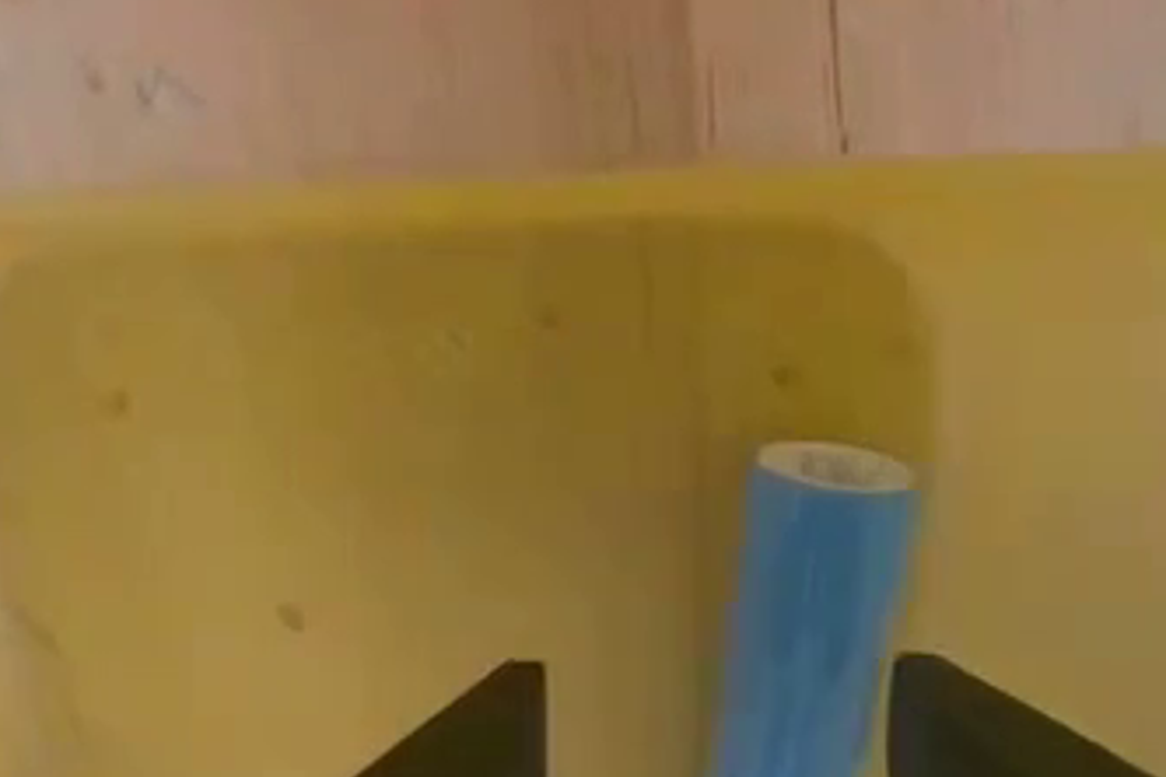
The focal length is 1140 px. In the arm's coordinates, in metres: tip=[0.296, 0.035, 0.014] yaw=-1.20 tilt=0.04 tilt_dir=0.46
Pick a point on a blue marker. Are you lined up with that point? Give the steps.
Blue marker: at (786, 715)
Spot straight below the gripper: (712, 616)
Error right in the image ≈ 0.008 m
Error up in the image ≈ -0.009 m
Image right, in the arm's axes = (cos(yaw), sin(yaw)) = (cos(-1.20), sin(-1.20)) = (0.362, -0.932)
Image up, in the arm's axes = (-sin(yaw), cos(yaw)) = (0.932, 0.362)
Move = error right × image right + error up × image up = 0.008 × (0.362, -0.932) + (-0.009) × (0.932, 0.362) = (-0.005, -0.011) m
Target = tip + move = (0.296, 0.035) + (-0.005, -0.011) = (0.291, 0.024) m
Length of the move = √((-0.005)² + (-0.011)²) = 0.012 m
Lined up (within 0.02 m)? 0.012 < 0.02, so yes
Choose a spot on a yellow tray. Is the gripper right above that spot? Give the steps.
Yellow tray: at (208, 540)
Spot straight below the gripper: (712, 616)
Error right in the image ≈ -0.059 m
Error up in the image ≈ 0.007 m
Image right, in the arm's axes = (cos(yaw), sin(yaw)) = (cos(-1.20), sin(-1.20)) = (0.362, -0.932)
Image up, in the arm's axes = (-sin(yaw), cos(yaw)) = (0.932, 0.362)
Move = error right × image right + error up × image up = -0.059 × (0.362, -0.932) + 0.007 × (0.932, 0.362) = (-0.015, 0.058) m
Target = tip + move = (0.296, 0.035) + (-0.015, 0.058) = (0.281, 0.093) m
Length of the move = √((-0.015)² + 0.058²) = 0.060 m
Lined up (within 0.02 m)? 0.060 ≥ 0.02, so no
